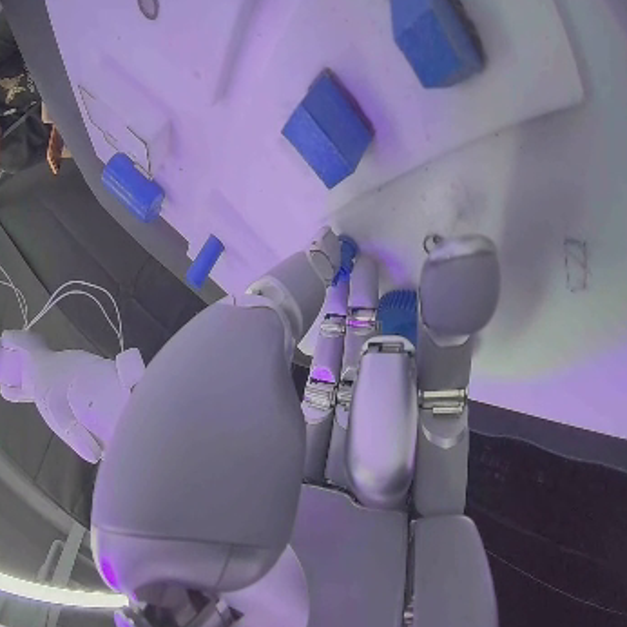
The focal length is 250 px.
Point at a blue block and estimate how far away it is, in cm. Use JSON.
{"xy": [327, 129], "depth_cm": 5.5}
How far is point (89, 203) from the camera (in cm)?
102.9
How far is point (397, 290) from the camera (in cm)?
11.6
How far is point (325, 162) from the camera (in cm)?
6.1
